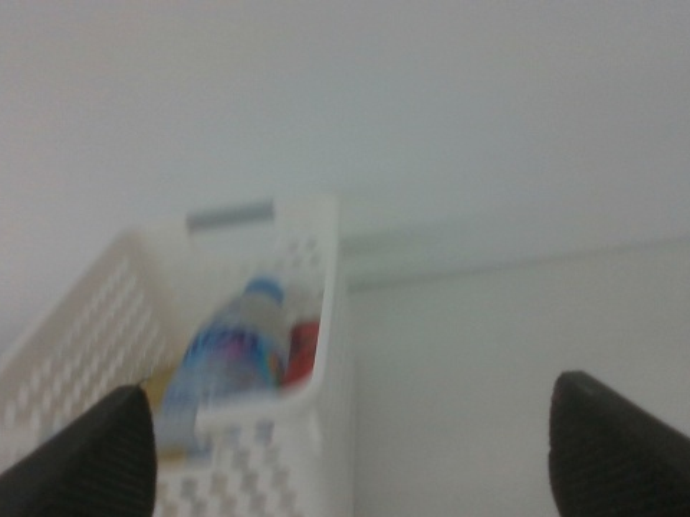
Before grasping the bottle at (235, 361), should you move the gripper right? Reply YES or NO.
NO

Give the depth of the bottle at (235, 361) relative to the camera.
16 inches

